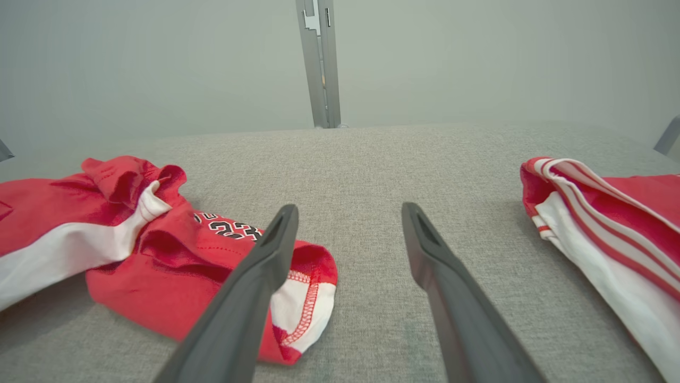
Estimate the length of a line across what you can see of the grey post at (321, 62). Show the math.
Real span: about 7.5 cm
Edges: (305, 64), (336, 62)
Span in the image = sqrt((336 - 305)^2 + (64 - 62)^2) = 31 px
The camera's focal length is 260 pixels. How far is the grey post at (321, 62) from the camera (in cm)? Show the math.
Depth = focal length * real span / span in the image = 260 * 7.5 / 31 = 62.9 cm
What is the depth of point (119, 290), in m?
0.148
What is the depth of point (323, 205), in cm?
23.2
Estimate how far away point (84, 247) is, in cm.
16.1
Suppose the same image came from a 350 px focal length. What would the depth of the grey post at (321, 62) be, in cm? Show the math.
Depth = focal length * real span / span in the image = 350 * 7.5 / 31 = 84.7 cm
